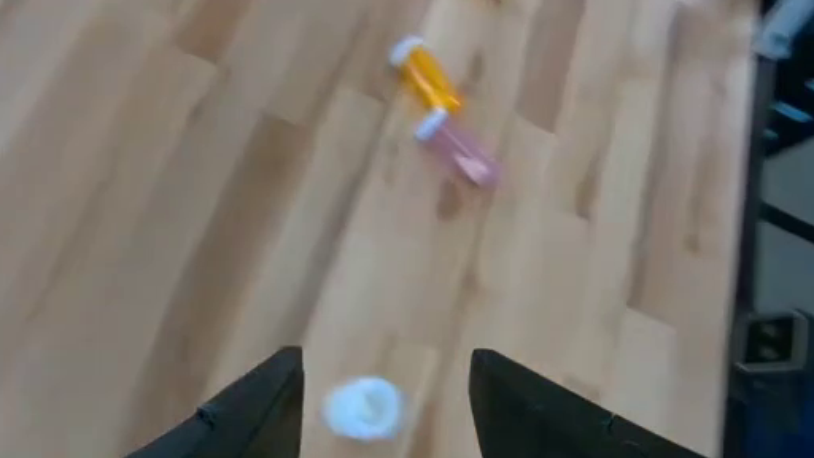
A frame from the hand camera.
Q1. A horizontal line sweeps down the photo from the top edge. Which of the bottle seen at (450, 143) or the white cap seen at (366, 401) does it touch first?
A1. The bottle

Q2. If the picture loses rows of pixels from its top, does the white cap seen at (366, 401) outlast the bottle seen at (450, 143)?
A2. Yes

